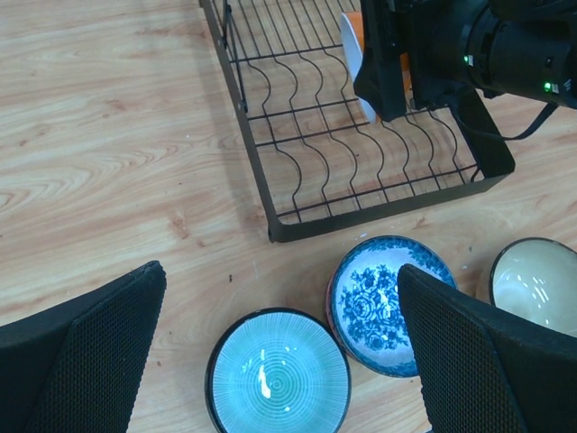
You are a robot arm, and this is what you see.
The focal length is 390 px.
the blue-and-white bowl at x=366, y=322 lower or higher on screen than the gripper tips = lower
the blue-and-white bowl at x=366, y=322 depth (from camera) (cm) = 37
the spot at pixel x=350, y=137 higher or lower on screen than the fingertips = higher
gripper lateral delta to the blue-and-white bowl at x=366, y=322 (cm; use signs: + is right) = 8
